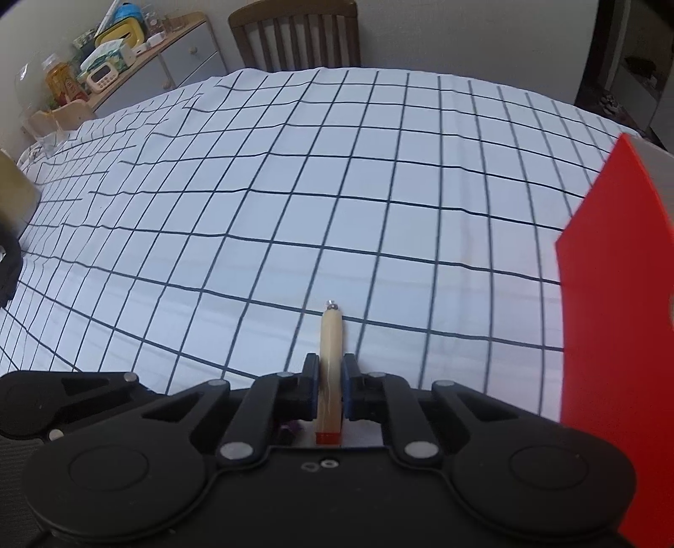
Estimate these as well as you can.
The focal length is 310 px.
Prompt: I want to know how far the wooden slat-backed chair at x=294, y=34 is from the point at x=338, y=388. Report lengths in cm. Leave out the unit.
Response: 106.2

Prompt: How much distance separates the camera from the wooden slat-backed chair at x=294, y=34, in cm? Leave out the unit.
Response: 75.7

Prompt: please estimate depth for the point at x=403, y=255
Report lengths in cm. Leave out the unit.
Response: 20.0

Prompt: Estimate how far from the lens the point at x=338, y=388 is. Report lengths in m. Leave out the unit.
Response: 0.138

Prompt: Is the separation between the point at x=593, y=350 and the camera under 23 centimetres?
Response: yep

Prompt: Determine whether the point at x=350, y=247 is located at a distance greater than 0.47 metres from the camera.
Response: nope

